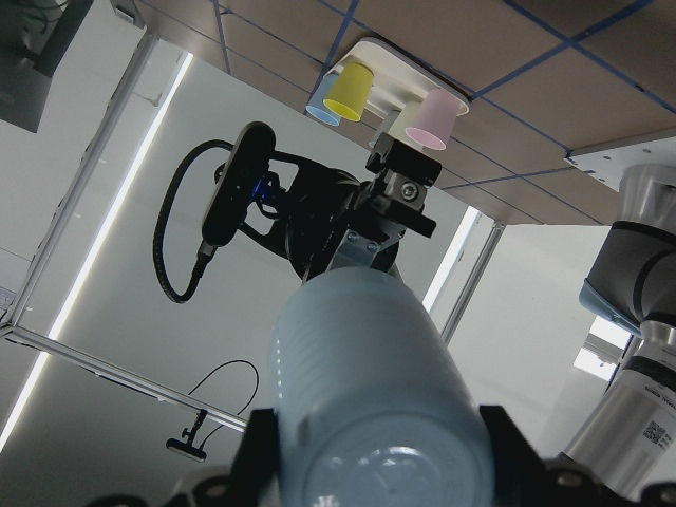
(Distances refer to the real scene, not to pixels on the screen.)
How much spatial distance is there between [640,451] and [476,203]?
101.5 centimetres

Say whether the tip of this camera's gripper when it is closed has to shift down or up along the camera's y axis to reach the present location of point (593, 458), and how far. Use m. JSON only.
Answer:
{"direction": "down", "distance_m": 0.183}

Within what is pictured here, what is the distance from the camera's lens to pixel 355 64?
893 mm

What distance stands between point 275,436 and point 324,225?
0.17m

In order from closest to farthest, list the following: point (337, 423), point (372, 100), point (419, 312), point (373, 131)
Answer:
1. point (337, 423)
2. point (419, 312)
3. point (372, 100)
4. point (373, 131)

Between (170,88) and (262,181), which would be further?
(170,88)

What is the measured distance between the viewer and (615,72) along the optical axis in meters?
0.57

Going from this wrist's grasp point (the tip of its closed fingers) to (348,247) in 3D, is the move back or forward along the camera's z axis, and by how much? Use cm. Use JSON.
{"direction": "forward", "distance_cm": 10.0}

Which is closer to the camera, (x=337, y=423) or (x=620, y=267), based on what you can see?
(x=337, y=423)

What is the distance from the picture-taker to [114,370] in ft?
4.54

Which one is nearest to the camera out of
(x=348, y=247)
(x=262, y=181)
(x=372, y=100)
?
(x=348, y=247)

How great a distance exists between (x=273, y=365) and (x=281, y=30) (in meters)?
0.87

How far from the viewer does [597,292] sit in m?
0.73

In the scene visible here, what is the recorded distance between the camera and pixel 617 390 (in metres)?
0.60

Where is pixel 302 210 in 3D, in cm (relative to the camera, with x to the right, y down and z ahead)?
(-2.6, -2.5, 30.4)

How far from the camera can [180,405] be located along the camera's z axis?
1429 mm

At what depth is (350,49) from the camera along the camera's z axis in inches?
33.54

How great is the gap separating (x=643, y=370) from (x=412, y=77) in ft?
1.86

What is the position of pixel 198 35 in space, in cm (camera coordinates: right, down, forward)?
(-35.4, -52.1, 118.1)

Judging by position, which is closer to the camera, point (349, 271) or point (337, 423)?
point (337, 423)

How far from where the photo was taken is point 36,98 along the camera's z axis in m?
1.20

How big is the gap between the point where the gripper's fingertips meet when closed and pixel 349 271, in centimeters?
6.1

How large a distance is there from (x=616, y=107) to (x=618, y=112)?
1.3cm

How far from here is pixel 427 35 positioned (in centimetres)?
68.8

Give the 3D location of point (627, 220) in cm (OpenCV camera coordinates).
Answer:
(42.2, -4.5, 72.5)

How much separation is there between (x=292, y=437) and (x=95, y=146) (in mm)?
1411

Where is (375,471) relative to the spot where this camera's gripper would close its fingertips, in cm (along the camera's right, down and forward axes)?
(-0.3, -0.2, -3.1)
